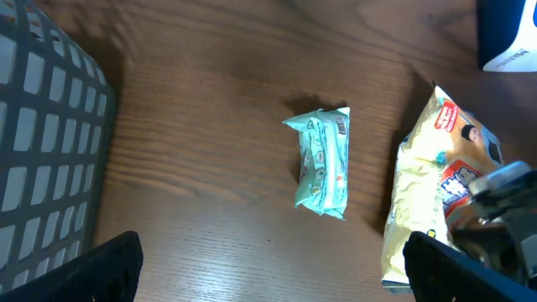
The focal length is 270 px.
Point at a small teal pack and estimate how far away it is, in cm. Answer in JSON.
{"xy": [321, 126], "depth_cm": 28.1}
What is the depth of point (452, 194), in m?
0.268
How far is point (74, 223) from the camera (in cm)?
25.1
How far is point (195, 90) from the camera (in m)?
0.318
